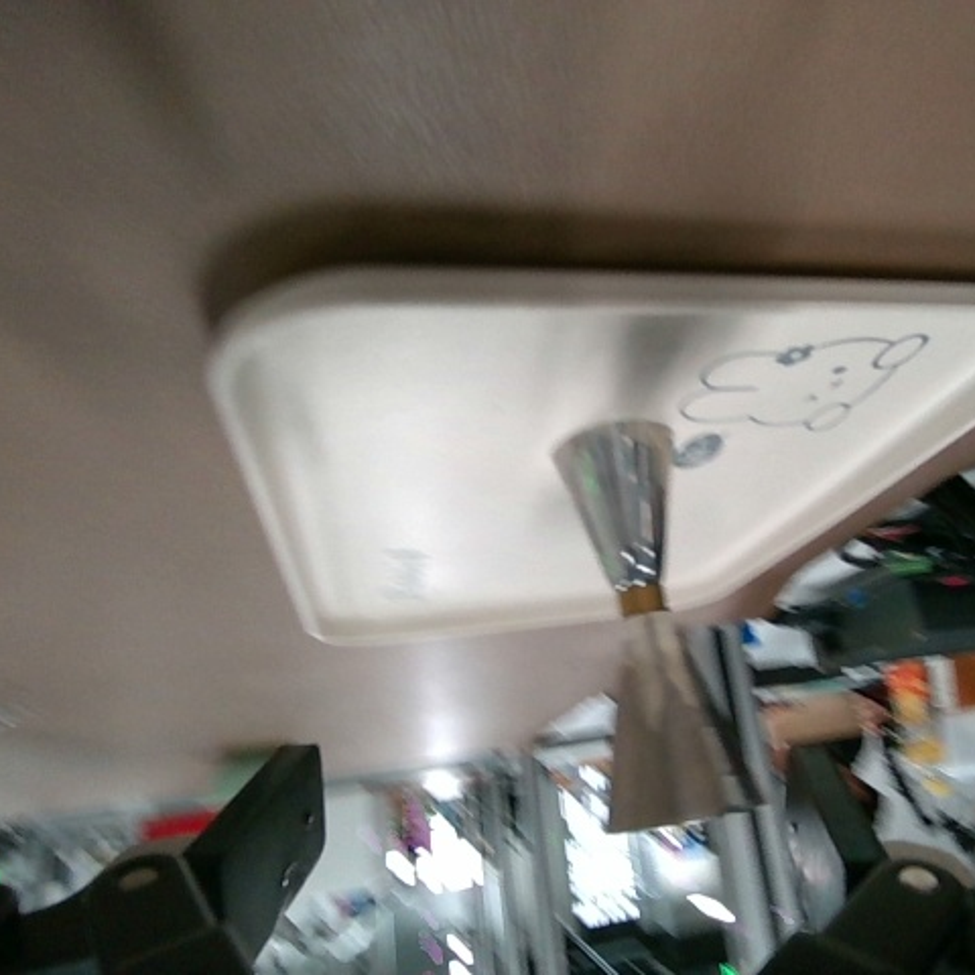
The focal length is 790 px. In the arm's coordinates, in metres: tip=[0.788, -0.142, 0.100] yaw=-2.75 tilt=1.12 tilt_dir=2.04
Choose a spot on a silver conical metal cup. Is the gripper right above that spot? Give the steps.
Silver conical metal cup: at (612, 466)
Where the gripper would land: (493, 377)
Error right in the picture ≈ 0.030 m
Error up in the picture ≈ -0.051 m
Picture right, in the arm's axes = (cos(yaw), sin(yaw)) = (cos(-2.75), sin(-2.75)) = (-0.924, -0.382)
Picture up, in the arm's axes = (-sin(yaw), cos(yaw)) = (0.382, -0.924)
Move = error right × picture right + error up × picture up = 0.030 × (-0.924, -0.382) + (-0.051) × (0.382, -0.924) = (-0.047, 0.036) m
New position = tip + move = (0.788, -0.142) + (-0.047, 0.036) = (0.741, -0.106) m
Length of the move = √((-0.047)² + 0.036²) = 0.059 m
Lined up (within 0.02 m)? 0.059 ≥ 0.02, so no
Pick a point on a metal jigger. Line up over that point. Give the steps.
Metal jigger: at (675, 770)
Where the gripper would land: (493, 377)
Error right in the picture ≈ 0.030 m
Error up in the picture ≈ -0.040 m
Picture right, in the arm's axes = (cos(yaw), sin(yaw)) = (cos(-2.75), sin(-2.75)) = (-0.924, -0.382)
Picture up, in the arm's axes = (-sin(yaw), cos(yaw)) = (0.382, -0.924)
Move = error right × picture right + error up × picture up = 0.030 × (-0.924, -0.382) + (-0.040) × (0.382, -0.924) = (-0.043, 0.026) m
New position = tip + move = (0.788, -0.142) + (-0.043, 0.026) = (0.745, -0.116) m
Length of the move = √((-0.043)² + 0.026²) = 0.050 m
Lined up already (within 0.02 m)? 0.050 ≥ 0.02, so no
